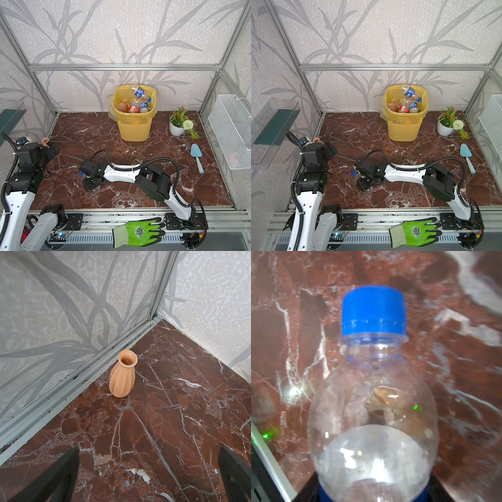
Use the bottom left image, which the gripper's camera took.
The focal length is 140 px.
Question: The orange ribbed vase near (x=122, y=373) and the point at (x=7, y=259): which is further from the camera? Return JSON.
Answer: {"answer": "orange ribbed vase near (x=122, y=373)"}

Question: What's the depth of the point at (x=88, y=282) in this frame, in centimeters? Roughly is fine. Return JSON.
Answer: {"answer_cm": 30}

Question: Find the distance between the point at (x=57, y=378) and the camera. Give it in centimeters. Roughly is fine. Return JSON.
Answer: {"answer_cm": 41}

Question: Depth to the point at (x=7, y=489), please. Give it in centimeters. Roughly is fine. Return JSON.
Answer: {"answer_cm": 27}

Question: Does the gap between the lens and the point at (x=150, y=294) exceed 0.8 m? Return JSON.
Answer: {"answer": false}

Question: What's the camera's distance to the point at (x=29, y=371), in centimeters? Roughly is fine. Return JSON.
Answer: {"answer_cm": 33}

